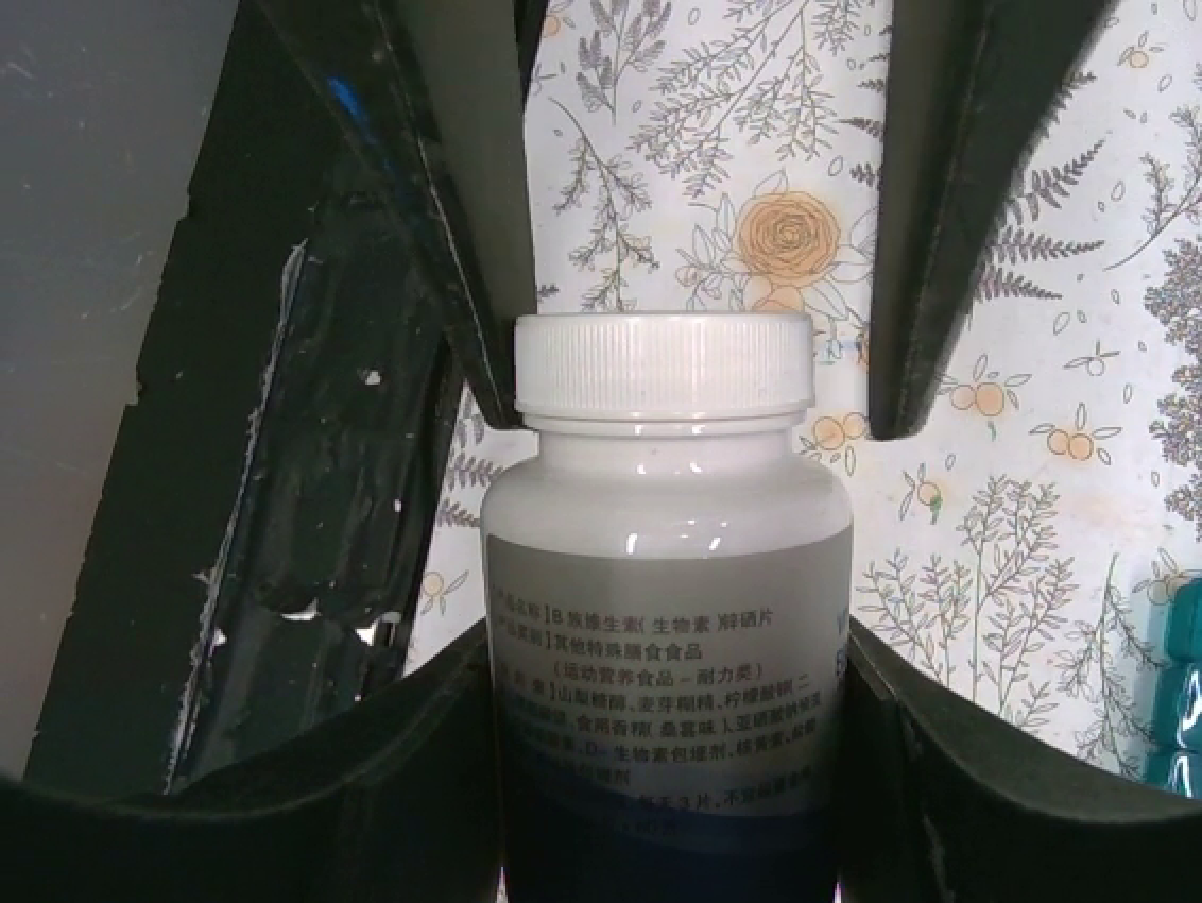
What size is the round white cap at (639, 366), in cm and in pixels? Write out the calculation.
Real span ~ 3.6 cm
Edge pixels: (516, 368), (811, 364)
Apparent span = sqrt((811 - 516)**2 + (368 - 364)**2) = 295 px
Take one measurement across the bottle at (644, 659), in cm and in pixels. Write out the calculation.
Real span ~ 4.5 cm
Edge pixels: (493, 659), (844, 659)
Apparent span = 844 - 493 = 351 px
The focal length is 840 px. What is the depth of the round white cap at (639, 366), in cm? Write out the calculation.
Depth = focal length * real span / apparent span = 840 * 3.6 / 295 = 10.3 cm
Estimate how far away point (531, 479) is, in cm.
10.2
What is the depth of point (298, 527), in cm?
31.4
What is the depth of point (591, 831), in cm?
10.2
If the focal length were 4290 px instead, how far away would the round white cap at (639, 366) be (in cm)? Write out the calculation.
Depth = focal length * real span / apparent span = 4290 * 3.6 / 295 = 52.4 cm
